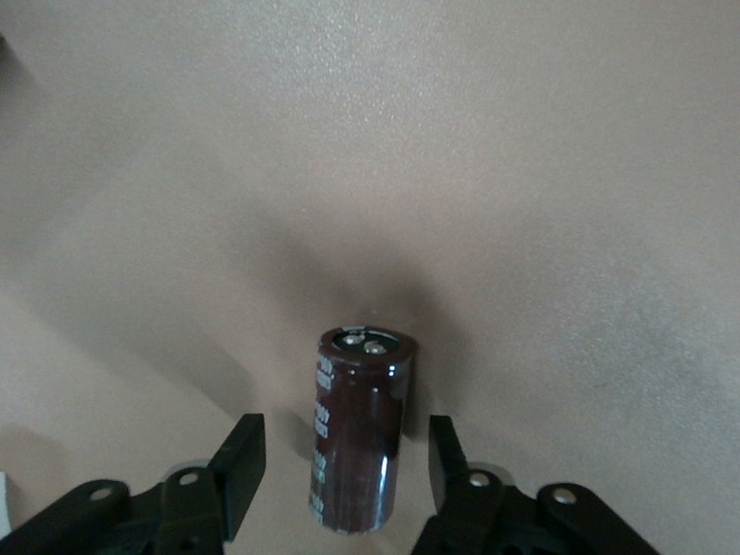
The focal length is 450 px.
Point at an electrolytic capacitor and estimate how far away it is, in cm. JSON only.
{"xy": [359, 439], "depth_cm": 13.9}
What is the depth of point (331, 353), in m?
0.137
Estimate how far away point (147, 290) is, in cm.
16.2
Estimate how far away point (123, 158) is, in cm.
15.1
